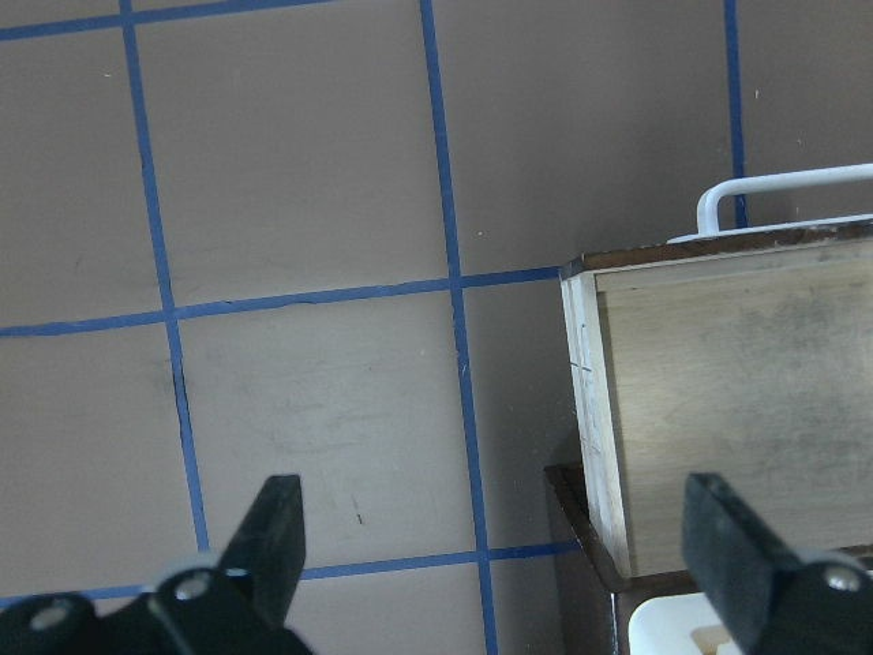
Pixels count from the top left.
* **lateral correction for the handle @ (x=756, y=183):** Right
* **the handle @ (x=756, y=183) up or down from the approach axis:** Up
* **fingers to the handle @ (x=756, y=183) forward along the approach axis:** 237 millimetres
